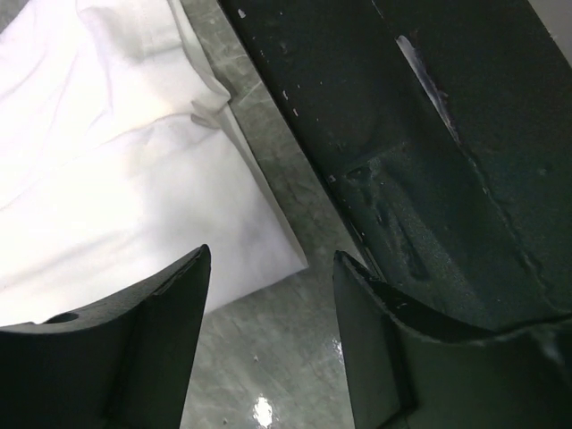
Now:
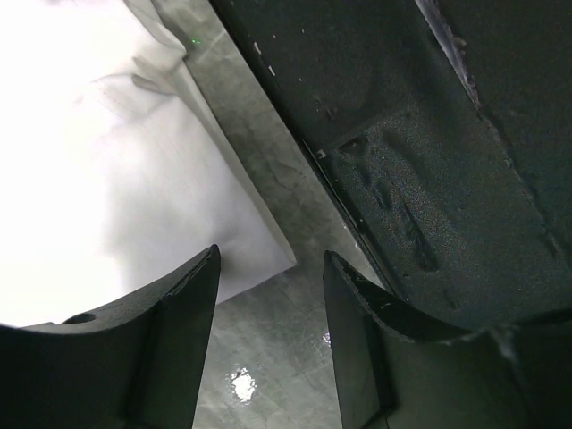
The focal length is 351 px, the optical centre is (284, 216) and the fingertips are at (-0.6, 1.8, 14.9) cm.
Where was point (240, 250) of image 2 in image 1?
[262, 252]
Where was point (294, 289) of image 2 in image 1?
[305, 289]
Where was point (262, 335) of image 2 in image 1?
[277, 328]
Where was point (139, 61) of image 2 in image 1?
[196, 104]
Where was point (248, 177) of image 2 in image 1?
[273, 194]
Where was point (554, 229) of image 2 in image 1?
[526, 248]
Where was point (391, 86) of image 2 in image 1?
[390, 126]
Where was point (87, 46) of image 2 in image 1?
[159, 93]
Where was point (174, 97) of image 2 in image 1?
[220, 131]
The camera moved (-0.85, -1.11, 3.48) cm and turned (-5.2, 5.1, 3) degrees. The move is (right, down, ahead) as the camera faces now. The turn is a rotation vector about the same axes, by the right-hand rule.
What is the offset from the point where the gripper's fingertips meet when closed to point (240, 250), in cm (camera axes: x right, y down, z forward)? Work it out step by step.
Same point in image 1: (262, 252)
Lens distortion: small
Without the rotation = (262, 252) rotated by (5.2, -5.1, -3) degrees = (232, 222)
Shift in y = 222 - 250 = -28 px
Pixels from centre = 222 - 216 = 6 px
Depth = (focal length · move down - pixels from centre · move ahead) / shift = (351 · (-1.11) - 6 · 3.48) / (-28) = (-389.61 - 20.88) / (-28) = -410.49 / (-28) = 14.7 cm
Right of the camera = (x - centre x) · depth / focal length = (240 - 284) · 14.7 / 351 = -1.8 cm
Down from the camera = (y - centre y) · depth / focal length = (250 - 216) · 14.7 / 351 = 1.4 cm
Offset = (right, down, depth) - fingertips = (-1.8, 1.4, 14.7) - (-0.6, 1.8, 14.9) = (-1.2, -0.4, -0.2) cm
Between the fingers? yes
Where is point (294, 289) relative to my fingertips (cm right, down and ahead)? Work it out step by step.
Same point in image 1: (305, 289)
Lens distortion: small
Without the rotation = (305, 289) rotated by (5.2, -5.1, -3) degrees = (277, 256)
Shift in y = 256 - 289 = -33 px
Pixels from centre = 256 - 216 = 40 px
Depth = (focal length · move down - pixels from centre · move ahead) / shift = (351 · (-1.11) - 40 · 3.48) / (-33) = (-389.61 - 139.2) / (-33) = -528.81 / (-33) = 16.0 cm
Right of the camera = (x - centre x) · depth / focal length = (294 - 284) · 16.0 / 351 = 0.5 cm
Down from the camera = (y - centre y) · depth / focal length = (289 - 216) · 16.0 / 351 = 3.3 cm
Offset = (right, down, depth) - fingertips = (0.5, 3.3, 16.0) - (-0.6, 1.8, 14.9) = (1.1, 1.5, 1.1) cm
Between the fingers? no
